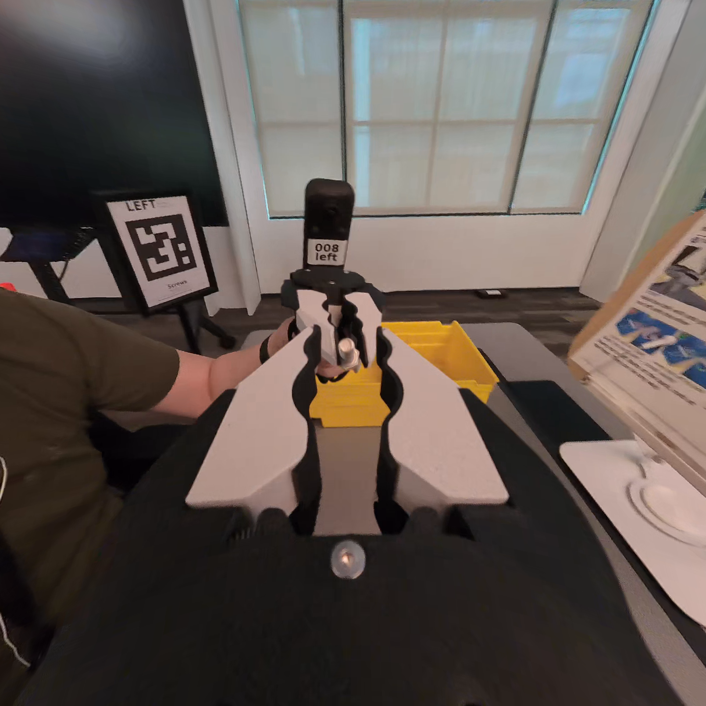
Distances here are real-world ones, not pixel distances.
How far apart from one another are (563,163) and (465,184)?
0.873m

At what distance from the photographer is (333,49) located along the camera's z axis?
2.200 meters

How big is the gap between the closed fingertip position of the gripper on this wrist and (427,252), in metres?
3.013

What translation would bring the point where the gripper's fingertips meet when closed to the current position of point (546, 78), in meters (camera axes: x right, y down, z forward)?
(1.529, -2.157, 2.188)

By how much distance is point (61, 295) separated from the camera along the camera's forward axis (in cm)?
159.2

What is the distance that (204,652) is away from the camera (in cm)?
4.1

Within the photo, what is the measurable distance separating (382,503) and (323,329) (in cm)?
28.5

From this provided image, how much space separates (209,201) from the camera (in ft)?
4.243

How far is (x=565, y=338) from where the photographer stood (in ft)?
7.493

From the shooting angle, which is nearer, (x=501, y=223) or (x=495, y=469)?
(x=495, y=469)

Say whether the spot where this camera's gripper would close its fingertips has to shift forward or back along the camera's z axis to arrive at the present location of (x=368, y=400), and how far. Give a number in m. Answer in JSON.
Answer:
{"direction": "forward", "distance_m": 0.317}

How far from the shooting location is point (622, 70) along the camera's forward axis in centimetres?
233.9

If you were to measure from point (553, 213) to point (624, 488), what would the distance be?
127.08 inches

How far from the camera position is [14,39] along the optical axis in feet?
3.363

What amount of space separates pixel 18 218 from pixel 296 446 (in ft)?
6.639

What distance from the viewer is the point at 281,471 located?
6.9cm

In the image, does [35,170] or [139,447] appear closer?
[139,447]

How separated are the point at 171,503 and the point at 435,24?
327.2 centimetres

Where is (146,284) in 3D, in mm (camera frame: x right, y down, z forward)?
(-555, -186, 797)

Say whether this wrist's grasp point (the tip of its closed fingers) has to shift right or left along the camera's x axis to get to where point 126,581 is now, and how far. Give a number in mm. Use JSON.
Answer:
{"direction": "left", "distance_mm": 37}

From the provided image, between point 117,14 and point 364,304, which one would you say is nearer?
point 364,304

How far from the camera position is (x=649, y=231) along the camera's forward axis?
103.12 inches

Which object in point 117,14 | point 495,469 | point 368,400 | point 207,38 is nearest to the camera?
point 495,469

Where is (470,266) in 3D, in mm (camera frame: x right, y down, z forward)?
(1195, -882, 3004)

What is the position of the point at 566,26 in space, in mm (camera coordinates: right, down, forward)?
(1580, -2420, 2197)

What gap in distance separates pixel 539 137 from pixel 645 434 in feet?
10.558

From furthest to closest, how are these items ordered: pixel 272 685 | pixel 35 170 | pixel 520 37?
pixel 520 37 > pixel 35 170 > pixel 272 685
